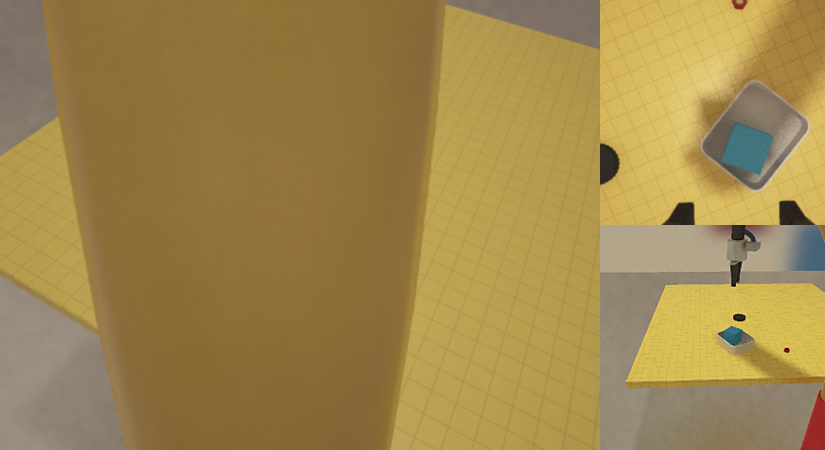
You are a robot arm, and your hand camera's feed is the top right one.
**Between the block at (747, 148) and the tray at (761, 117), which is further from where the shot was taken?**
The farther one is the tray.

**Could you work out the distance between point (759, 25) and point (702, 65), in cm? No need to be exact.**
My estimate is 10 cm.

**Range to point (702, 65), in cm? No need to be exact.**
I'd say 34 cm.

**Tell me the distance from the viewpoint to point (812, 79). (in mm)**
Depth: 330 mm.

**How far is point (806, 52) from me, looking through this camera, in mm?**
Point (806, 52) sits about 330 mm away.

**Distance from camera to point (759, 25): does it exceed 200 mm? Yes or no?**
Yes.

